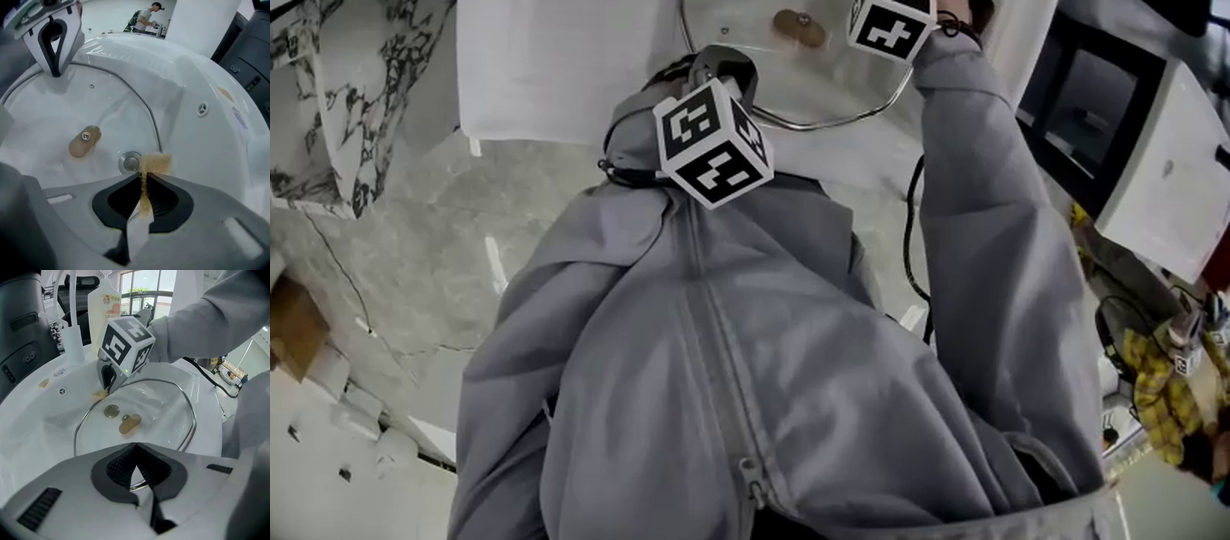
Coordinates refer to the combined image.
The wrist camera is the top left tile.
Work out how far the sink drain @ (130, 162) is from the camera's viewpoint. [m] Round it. 0.18 m
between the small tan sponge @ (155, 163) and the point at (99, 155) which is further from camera the point at (99, 155)
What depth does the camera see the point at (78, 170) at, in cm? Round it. 15 cm
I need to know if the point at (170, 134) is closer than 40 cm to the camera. yes
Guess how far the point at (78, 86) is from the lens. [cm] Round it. 17 cm
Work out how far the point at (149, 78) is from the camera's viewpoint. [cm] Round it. 17 cm
